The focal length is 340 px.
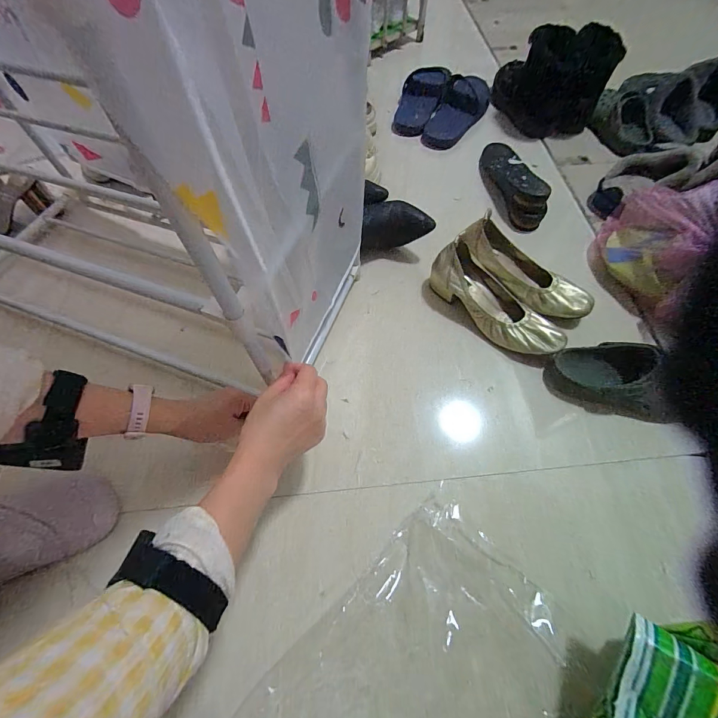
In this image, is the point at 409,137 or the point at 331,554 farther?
the point at 409,137

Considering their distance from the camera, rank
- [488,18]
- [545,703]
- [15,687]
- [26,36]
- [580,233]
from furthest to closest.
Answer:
[488,18] → [580,233] → [26,36] → [545,703] → [15,687]

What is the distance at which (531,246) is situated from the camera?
2.408ft

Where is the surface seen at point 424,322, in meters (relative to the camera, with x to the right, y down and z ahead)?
(0.111, -0.062, 0.584)

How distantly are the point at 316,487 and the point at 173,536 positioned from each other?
0.798 ft

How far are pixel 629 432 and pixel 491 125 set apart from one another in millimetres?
731

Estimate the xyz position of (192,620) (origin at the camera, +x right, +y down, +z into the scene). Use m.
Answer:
(-0.106, 0.165, 0.218)

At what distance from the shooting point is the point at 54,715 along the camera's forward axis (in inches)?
6.17

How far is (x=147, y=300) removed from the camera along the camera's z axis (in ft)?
2.039

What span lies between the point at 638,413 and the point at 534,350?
0.163 meters

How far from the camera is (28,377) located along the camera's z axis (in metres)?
0.295

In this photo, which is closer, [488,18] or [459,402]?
[459,402]

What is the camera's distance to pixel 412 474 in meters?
0.471

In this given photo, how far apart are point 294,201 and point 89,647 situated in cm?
32.9

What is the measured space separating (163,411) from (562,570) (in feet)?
1.644

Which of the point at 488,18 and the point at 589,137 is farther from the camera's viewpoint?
the point at 488,18

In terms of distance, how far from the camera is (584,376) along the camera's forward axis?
1.643 ft

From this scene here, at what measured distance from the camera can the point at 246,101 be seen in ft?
0.695

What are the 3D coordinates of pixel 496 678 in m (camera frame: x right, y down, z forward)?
(0.147, 0.342, 0.369)

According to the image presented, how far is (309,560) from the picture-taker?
42.8cm

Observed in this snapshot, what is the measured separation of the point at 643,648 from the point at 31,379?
586 mm

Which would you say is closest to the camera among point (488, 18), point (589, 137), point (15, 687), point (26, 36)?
point (15, 687)

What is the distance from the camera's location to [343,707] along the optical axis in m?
0.363
